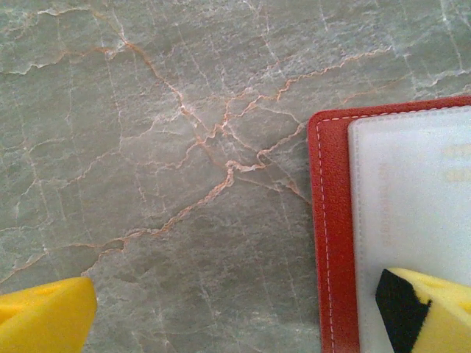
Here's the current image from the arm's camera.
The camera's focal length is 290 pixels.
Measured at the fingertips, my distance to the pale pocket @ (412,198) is 6cm.
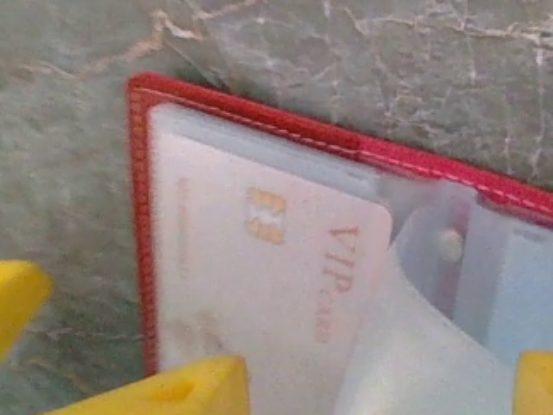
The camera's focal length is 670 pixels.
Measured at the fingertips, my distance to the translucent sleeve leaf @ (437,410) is 5cm.
